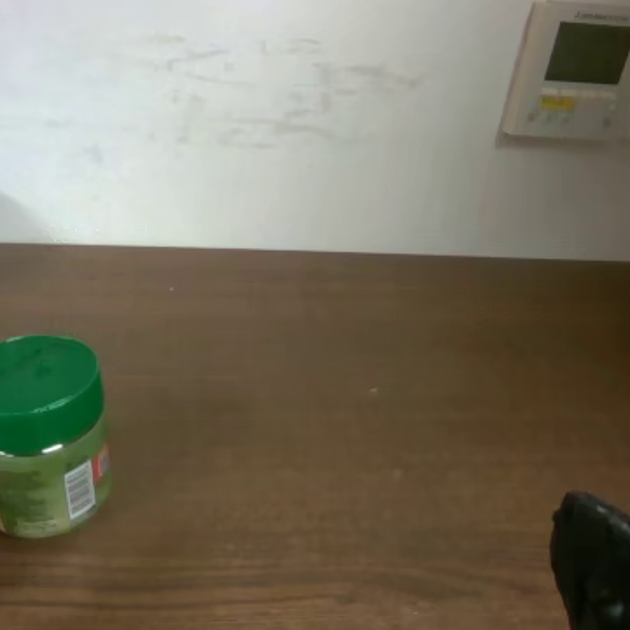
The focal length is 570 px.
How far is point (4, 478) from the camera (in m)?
0.264
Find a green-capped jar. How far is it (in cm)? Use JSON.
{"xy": [30, 382], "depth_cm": 26.5}
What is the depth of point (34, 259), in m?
0.578
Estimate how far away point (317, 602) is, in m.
0.267
